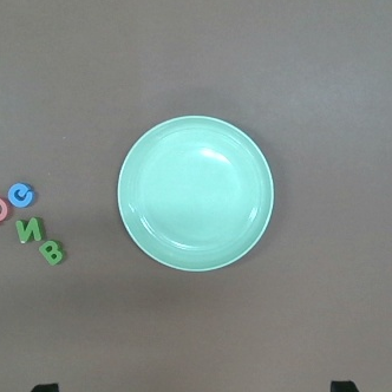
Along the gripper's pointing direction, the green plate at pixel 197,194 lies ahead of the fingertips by 44.6 cm.
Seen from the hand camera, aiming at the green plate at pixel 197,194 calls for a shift up.
